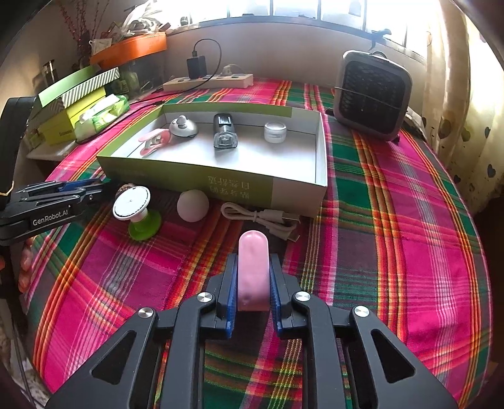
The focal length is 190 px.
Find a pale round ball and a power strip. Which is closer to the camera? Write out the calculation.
Pale round ball: pixel (193, 204), depth ~ 14.1 cm
Power strip: pixel (209, 84), depth ~ 41.4 cm
Comparison: 14.1 < 41.4
Closer to the camera: pale round ball
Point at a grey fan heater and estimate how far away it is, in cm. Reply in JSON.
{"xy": [373, 94], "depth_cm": 19.9}
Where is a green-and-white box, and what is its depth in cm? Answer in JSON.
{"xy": [239, 186], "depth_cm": 14.3}
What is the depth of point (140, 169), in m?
0.160
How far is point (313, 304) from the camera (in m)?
0.073
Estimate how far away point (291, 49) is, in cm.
41.2
